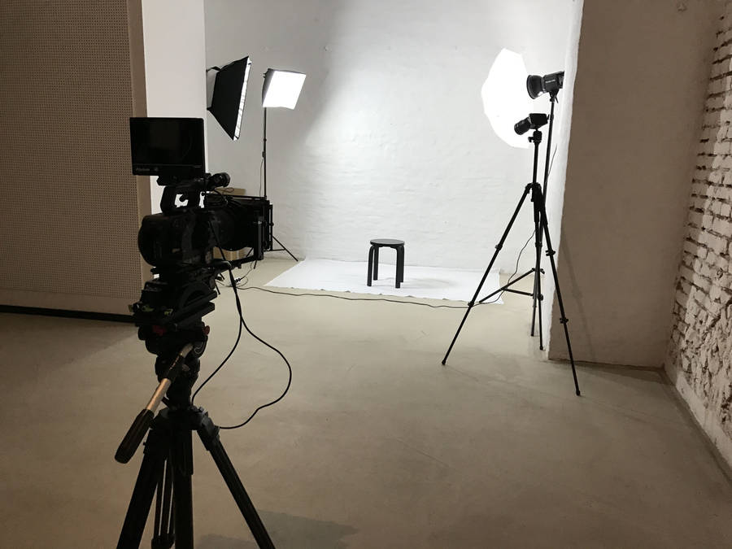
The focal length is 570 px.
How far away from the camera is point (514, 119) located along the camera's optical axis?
16.8 ft

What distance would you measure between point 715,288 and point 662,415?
59 cm

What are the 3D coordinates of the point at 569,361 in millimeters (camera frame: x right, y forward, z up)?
(1102, 3094, -471)

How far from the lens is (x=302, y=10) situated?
532 centimetres

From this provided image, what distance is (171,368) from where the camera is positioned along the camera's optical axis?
3.57 ft

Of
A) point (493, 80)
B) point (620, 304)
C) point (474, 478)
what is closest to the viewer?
point (474, 478)

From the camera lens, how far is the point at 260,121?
5.61 m

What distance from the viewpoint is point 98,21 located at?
10.4ft

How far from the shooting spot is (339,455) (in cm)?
209

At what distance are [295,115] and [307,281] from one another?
1.79 meters

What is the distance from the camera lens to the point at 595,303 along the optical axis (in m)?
3.01

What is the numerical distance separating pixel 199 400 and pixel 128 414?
292 mm

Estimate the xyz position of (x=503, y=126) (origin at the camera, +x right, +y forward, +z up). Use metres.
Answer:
(1.23, 5.15, 1.33)

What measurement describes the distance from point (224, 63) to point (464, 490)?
4.85 metres

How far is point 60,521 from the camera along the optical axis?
1.68 metres

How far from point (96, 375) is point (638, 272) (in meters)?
2.74

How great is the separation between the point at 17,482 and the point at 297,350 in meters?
1.52

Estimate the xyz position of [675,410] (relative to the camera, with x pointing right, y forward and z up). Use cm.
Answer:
(137, 254, -60)

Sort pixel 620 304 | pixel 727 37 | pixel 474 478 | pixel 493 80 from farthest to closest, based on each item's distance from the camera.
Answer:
pixel 493 80, pixel 620 304, pixel 727 37, pixel 474 478

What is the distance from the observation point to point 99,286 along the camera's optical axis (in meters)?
3.48

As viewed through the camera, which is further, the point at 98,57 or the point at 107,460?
the point at 98,57

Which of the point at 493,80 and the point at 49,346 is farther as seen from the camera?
the point at 493,80

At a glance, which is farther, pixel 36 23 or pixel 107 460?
pixel 36 23
